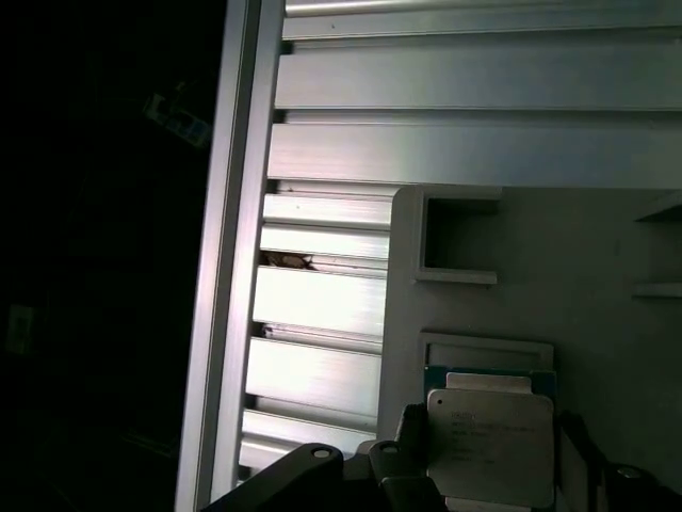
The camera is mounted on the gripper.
(1) Can you tell how far the cpu @ column 490, row 437 is from the camera? Reply in plain English.
Solution: The distance between the lens and the cpu @ column 490, row 437 is 12.2 cm.
(2) Which is further off, the grey tray @ column 597, row 267 or the point at column 195, row 453? Reply in plain English.
Solution: Ranking the grey tray @ column 597, row 267 and the point at column 195, row 453 by depth, the farther comes out as the point at column 195, row 453.
(3) Please report the distance between the lens and the point at column 248, row 53. Reply in plain English.
Solution: As far as I can tell, the point at column 248, row 53 is 22.8 cm from the camera.
(4) What's the depth to the point at column 343, row 77? Reply in plain English.
Solution: The distance between the lens and the point at column 343, row 77 is 22.1 cm.
(5) Along the viewing direction, how far away is the point at column 531, row 234? Reply in plain English.
Solution: The z-distance from the camera to the point at column 531, row 234 is 18.4 cm.
(6) What is the true 3D distance from the grey tray @ column 597, row 267 to the point at column 645, row 436? Reply in plain English.
Solution: Taking depth into account, the grey tray @ column 597, row 267 and the point at column 645, row 436 are 6.9 cm apart.
